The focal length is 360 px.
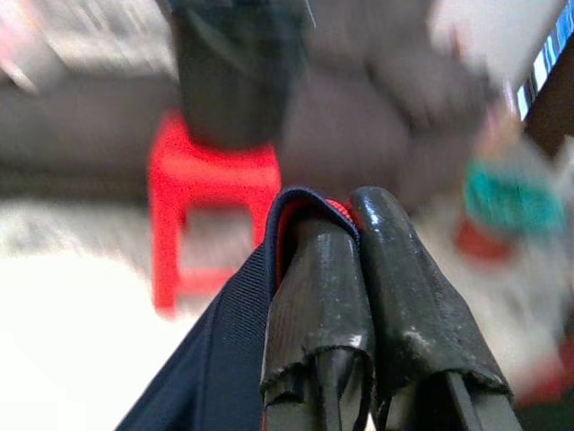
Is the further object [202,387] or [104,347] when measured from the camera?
[104,347]

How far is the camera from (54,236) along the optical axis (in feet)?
3.400

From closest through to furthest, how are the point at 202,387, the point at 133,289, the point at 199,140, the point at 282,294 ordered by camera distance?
the point at 282,294 → the point at 202,387 → the point at 199,140 → the point at 133,289

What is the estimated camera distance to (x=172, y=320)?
2.965 ft

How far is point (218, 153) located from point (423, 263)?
758 mm

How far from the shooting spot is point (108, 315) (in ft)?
2.924

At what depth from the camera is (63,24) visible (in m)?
0.909

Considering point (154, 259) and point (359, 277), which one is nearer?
point (359, 277)

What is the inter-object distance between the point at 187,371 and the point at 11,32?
3.561 feet

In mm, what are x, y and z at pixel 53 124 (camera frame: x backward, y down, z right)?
(-923, -228, -606)

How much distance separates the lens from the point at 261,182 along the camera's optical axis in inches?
31.03

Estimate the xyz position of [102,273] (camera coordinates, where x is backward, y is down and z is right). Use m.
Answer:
(-0.972, 0.162, -0.503)

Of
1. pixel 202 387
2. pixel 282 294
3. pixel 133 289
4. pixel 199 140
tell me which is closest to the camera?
pixel 282 294

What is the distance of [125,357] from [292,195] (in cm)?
90.4

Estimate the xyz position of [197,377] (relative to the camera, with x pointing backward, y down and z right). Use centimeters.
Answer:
(-11.0, 5.0, -2.8)

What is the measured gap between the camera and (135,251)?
3.401 ft

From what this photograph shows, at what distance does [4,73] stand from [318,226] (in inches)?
44.12

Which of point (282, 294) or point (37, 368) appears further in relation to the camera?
point (37, 368)

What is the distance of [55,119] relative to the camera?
0.916 meters

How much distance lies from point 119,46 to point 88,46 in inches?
3.04

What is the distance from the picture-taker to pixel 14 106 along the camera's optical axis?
0.894 meters

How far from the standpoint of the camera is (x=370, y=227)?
7.3 centimetres

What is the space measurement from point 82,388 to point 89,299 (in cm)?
21.8
